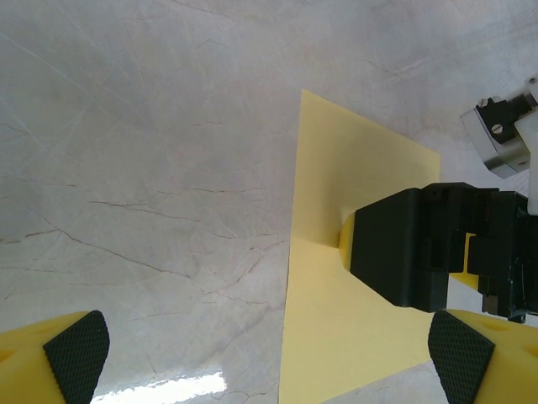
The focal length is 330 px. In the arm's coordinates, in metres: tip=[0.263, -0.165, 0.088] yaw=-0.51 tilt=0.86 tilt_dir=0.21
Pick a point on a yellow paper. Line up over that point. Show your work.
Yellow paper: pixel (348, 338)
Going straight down, the gripper lands at: (161, 291)
Offset right in the picture ≈ 0.136 m
Offset up in the picture ≈ -0.051 m
Picture right, in the arm's axes = (cos(yaw), sin(yaw)) = (cos(-0.51), sin(-0.51)) = (0.873, -0.488)
Picture up, in the arm's axes = (-sin(yaw), cos(yaw)) = (0.488, 0.873)
Move = offset right × picture right + offset up × picture up = 0.136 × (0.873, -0.488) + (-0.051) × (0.488, 0.873) = (0.094, -0.111) m
Goal = tip + move = (0.263, -0.165) + (0.094, -0.111) = (0.357, -0.276) m
Length of the move = √(0.094² + (-0.111)²) = 0.145 m
Lined up to begin with (within 0.02 m)? 0.145 ≥ 0.02, so no
